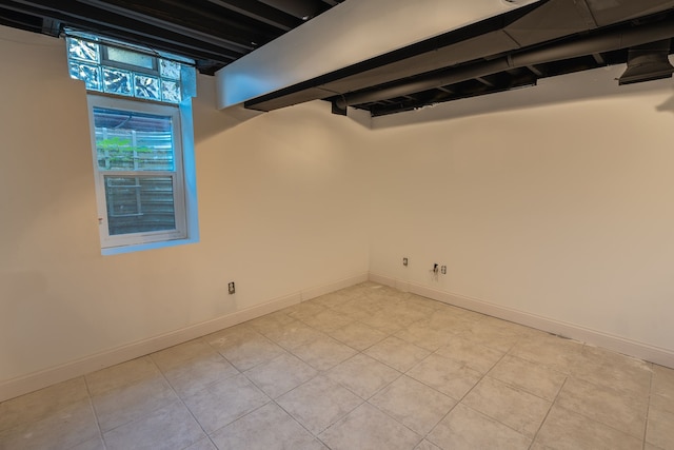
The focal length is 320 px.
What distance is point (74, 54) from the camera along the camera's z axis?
2.26 meters

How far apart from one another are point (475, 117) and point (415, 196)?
3.71ft

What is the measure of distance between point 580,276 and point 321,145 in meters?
3.00

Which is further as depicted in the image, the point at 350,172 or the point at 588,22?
the point at 350,172

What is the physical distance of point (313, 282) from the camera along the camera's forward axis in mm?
4047

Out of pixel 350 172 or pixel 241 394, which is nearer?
pixel 241 394

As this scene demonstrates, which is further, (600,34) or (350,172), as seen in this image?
(350,172)

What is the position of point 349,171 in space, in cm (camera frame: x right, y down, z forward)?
(16, -73, 432)

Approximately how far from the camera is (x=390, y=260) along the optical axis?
4.49m

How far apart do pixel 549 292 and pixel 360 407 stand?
2.24 m

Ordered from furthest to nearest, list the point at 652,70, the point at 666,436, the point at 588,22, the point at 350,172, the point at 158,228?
the point at 350,172 → the point at 158,228 → the point at 652,70 → the point at 666,436 → the point at 588,22

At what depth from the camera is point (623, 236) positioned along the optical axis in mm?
2701

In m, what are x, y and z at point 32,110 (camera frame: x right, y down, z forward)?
(-2.03, -0.77, 2.13)

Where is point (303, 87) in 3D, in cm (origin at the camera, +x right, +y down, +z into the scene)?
(-24, -99, 231)

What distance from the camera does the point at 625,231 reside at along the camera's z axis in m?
2.69

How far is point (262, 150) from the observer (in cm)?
334

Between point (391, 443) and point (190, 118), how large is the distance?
2896 mm

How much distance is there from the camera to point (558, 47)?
2.18 meters

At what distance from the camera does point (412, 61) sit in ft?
6.07

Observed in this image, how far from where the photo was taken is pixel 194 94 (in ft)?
9.18

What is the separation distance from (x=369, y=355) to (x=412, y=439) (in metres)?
0.91

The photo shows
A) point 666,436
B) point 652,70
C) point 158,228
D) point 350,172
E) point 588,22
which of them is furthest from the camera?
point 350,172

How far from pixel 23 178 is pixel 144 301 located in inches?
47.7
